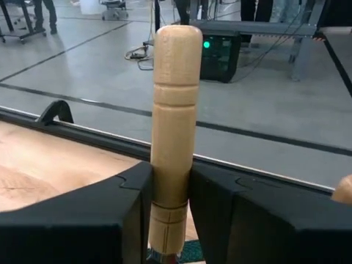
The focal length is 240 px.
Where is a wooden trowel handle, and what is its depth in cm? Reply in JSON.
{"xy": [171, 110], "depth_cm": 8.5}
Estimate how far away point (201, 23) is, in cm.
250.2
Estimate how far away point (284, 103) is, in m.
2.15
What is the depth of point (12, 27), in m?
4.37
